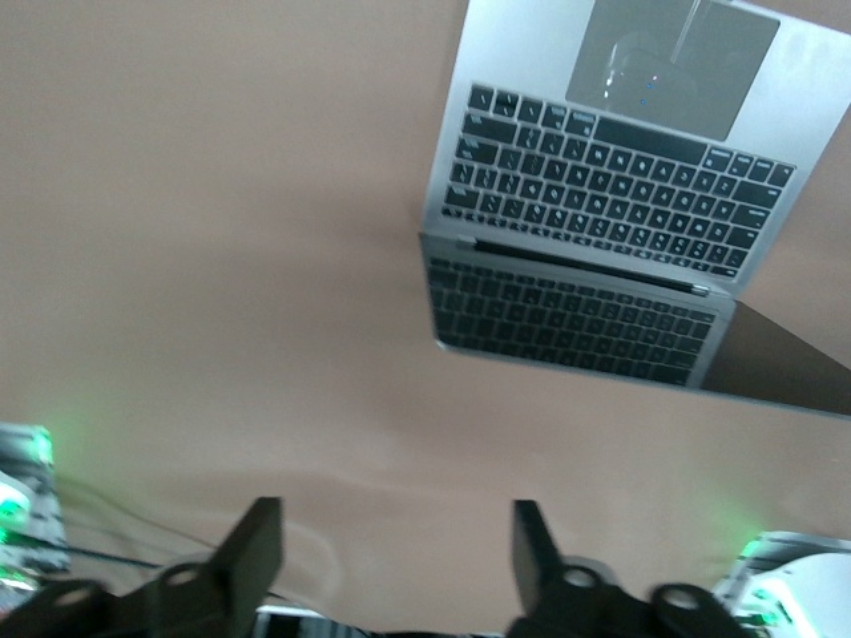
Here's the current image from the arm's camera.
**Question:** How wide is the keyboard located at (541, 169) where the fingers would close on it (millimetres)? Roughly is fine. Leave out the unit.
**Answer:** 100

**Question:** If you measured straight from the laptop located at (630, 146) to the keyboard located at (541, 169) with a ruler, what would you get (millimetres)? Roughly is fine. Leave out the unit.
**Answer:** 71

**Question:** Can you tell how far the laptop located at (630, 146) is from the camera (millimetres)? Roughly is fine. Leave out the unit.
**Answer:** 397

